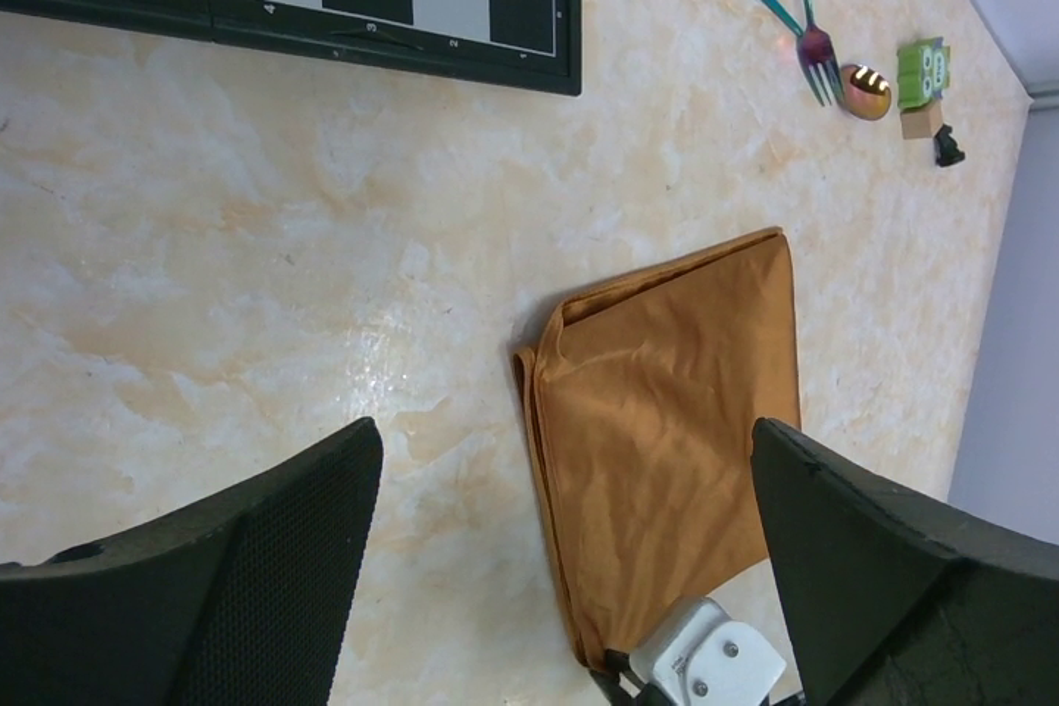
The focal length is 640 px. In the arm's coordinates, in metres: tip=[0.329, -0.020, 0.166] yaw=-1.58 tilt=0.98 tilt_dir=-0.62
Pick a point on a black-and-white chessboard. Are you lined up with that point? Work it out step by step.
Black-and-white chessboard: at (418, 30)
Spot straight below the gripper: (329, 365)
Offset right in the image ~ 0.029 m
Offset up in the image ~ 0.131 m
Image right, in the arm's axes = (cos(yaw), sin(yaw)) = (cos(-1.58), sin(-1.58)) = (-0.009, -1.000)
Image up, in the arm's axes = (-sin(yaw), cos(yaw)) = (1.000, -0.009)
Move = offset right * image right + offset up * image up = 0.029 * (-0.009, -1.000) + 0.131 * (1.000, -0.009) = (0.131, -0.030) m
New position = tip + move = (0.329, -0.020) + (0.131, -0.030) = (0.460, -0.050) m
Length of the move = sqrt(0.131**2 + (-0.030)**2) = 0.134 m
Lined up (within 0.02 m)? 0.134 >= 0.02, so no
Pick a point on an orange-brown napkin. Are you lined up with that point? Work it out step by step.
Orange-brown napkin: at (668, 427)
Spot straight below the gripper: (329, 365)
Offset right in the image ~ 0.217 m
Offset up in the image ~ -0.060 m
Image right, in the arm's axes = (cos(yaw), sin(yaw)) = (cos(-1.58), sin(-1.58)) = (-0.009, -1.000)
Image up, in the arm's axes = (-sin(yaw), cos(yaw)) = (1.000, -0.009)
Move = offset right * image right + offset up * image up = 0.217 * (-0.009, -1.000) + (-0.060) * (1.000, -0.009) = (-0.062, -0.216) m
New position = tip + move = (0.329, -0.020) + (-0.062, -0.216) = (0.267, -0.236) m
Length of the move = sqrt((-0.062)**2 + (-0.216)**2) = 0.225 m
Lined up (within 0.02 m)? 0.225 >= 0.02, so no
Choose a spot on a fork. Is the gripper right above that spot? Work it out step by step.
Fork: at (815, 52)
Spot straight below the gripper: (329, 365)
Offset right in the image ~ 0.350 m
Offset up in the image ~ 0.197 m
Image right, in the arm's axes = (cos(yaw), sin(yaw)) = (cos(-1.58), sin(-1.58)) = (-0.009, -1.000)
Image up, in the arm's axes = (-sin(yaw), cos(yaw)) = (1.000, -0.009)
Move = offset right * image right + offset up * image up = 0.350 * (-0.009, -1.000) + 0.197 * (1.000, -0.009) = (0.194, -0.352) m
New position = tip + move = (0.329, -0.020) + (0.194, -0.352) = (0.523, -0.372) m
Length of the move = sqrt(0.194**2 + (-0.352)**2) = 0.402 m
Lined up (within 0.02 m)? 0.402 >= 0.02, so no
